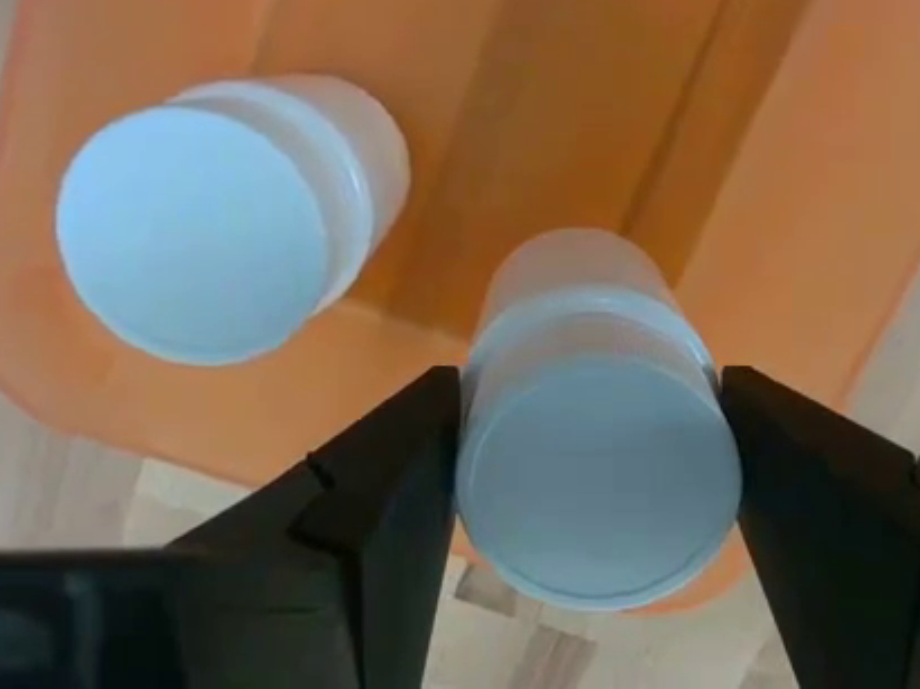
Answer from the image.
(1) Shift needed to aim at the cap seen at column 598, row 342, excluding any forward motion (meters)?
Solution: 0.002 m to the left; 0.014 m up
